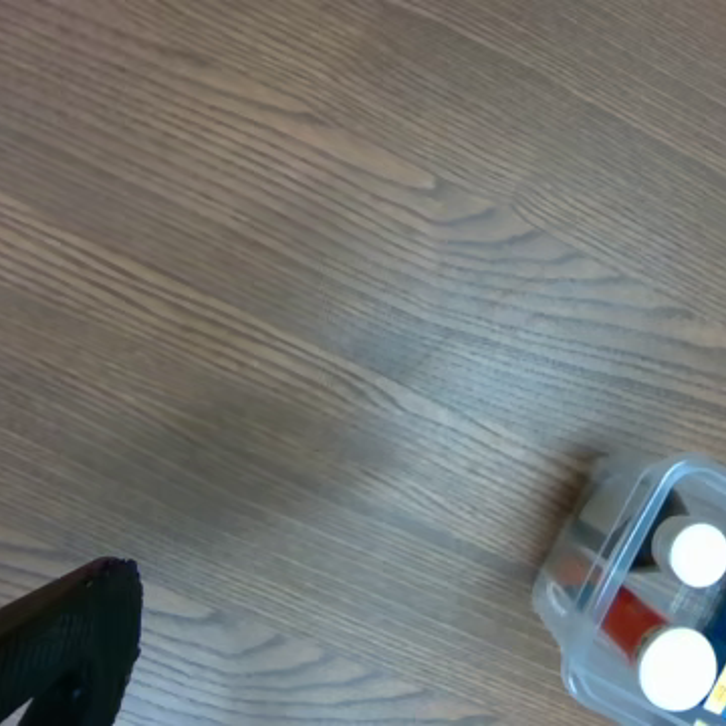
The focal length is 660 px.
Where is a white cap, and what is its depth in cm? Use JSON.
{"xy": [700, 547], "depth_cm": 30.0}
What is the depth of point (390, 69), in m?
0.390
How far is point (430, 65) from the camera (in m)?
0.394
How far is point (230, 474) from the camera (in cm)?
37.4
